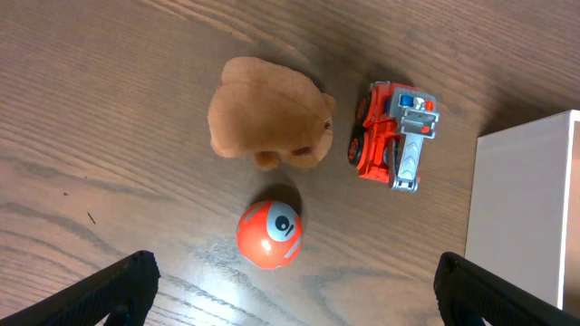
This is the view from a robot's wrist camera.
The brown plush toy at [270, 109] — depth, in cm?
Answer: Roughly 21.5 cm.
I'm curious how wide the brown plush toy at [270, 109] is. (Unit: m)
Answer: 0.102 m or so.
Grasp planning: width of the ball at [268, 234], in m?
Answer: About 0.055 m.
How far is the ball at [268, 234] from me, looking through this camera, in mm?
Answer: 235 mm or so.
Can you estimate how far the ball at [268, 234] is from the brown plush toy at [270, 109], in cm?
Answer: ~9.8 cm
